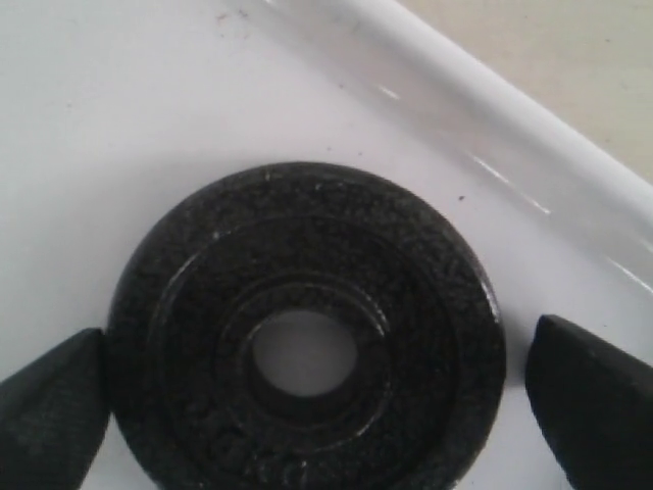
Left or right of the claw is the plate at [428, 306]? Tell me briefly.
My answer: right.
